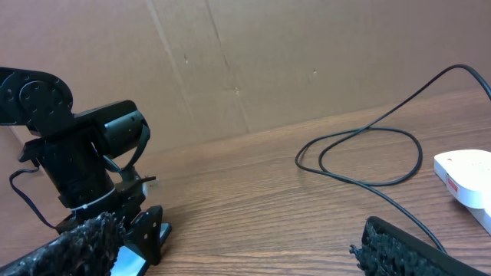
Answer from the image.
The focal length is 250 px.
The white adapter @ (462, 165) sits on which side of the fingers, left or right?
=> right
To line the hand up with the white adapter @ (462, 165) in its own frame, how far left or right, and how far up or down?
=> right 26.0 cm; down 8.2 cm
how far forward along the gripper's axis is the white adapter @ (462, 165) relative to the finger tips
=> about 18.3 cm
